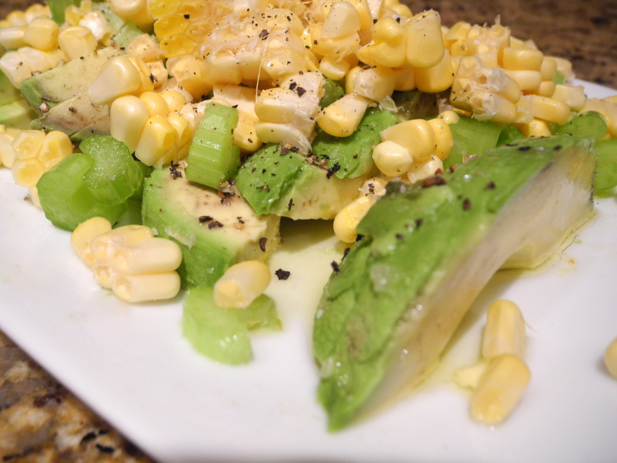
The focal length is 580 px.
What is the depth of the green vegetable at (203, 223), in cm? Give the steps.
Endpoints: (142, 218), (280, 218)
Real size: about 2.8 cm
Size in pixels = 280 - 142 = 138 px
Depth = focal length * real size / size in pixels = 580 * 2.8 / 138 = 11.8 cm
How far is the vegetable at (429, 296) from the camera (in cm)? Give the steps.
Endpoints: (317, 394), (588, 139)
Real size: about 7.1 cm
Size in pixels = sqrt((588 - 317)^2 + (394 - 139)^2) = 372 px
Depth = focal length * real size / size in pixels = 580 * 7.1 / 372 = 11.1 cm
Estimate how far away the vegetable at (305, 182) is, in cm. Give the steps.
Endpoints: (239, 168), (344, 207)
Real size: about 2.1 cm
Size in pixels = sqrt((344 - 239)^2 + (207 - 168)^2) = 112 px
Depth = focal length * real size / size in pixels = 580 * 2.1 / 112 = 10.9 cm
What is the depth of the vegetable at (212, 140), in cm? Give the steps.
Endpoints: (231, 107), (205, 185)
Real size: about 2.1 cm
Size in pixels = sqrt((231 - 205)^2 + (185 - 107)^2) = 82 px
Depth = focal length * real size / size in pixels = 580 * 2.1 / 82 = 14.9 cm
